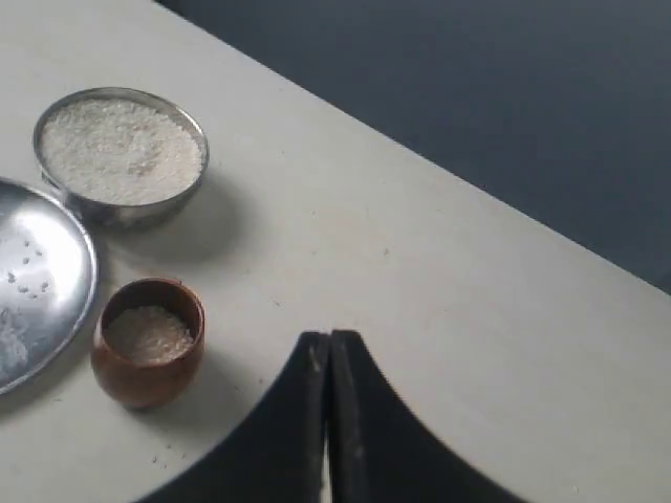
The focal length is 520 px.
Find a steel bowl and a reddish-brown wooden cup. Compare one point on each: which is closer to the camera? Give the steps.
Steel bowl: at (96, 212), depth ≈ 41.5 cm
Reddish-brown wooden cup: at (138, 385), depth ≈ 33.9 cm
Comparison: 33.9 < 41.5
Closer to the camera: reddish-brown wooden cup
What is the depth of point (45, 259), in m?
0.43
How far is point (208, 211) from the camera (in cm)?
51.6
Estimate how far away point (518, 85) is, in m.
0.81
